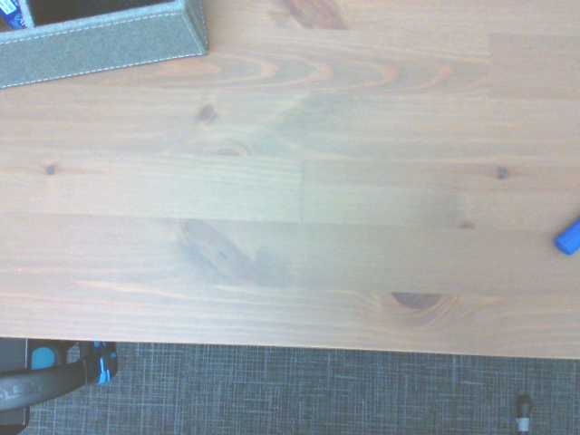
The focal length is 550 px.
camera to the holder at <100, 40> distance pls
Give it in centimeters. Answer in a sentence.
From where the picture was taken, the holder at <100, 40> is about 34.2 cm away.

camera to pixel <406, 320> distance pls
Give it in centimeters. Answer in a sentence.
From where the picture was taken, pixel <406, 320> is about 37.7 cm away.

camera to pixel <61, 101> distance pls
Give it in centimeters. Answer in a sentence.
From where the picture was taken, pixel <61, 101> is about 38.8 cm away.

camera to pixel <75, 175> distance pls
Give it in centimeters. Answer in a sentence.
From where the picture was taken, pixel <75, 175> is about 38.5 cm away.

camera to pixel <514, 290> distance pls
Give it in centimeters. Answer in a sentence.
From where the picture was taken, pixel <514, 290> is about 37.7 cm away.

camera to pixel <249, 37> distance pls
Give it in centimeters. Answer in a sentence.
From where the picture was taken, pixel <249, 37> is about 38.9 cm away.

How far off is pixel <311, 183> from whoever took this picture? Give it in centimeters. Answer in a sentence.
From the viewpoint of this photo, pixel <311, 183> is 38.3 cm away.

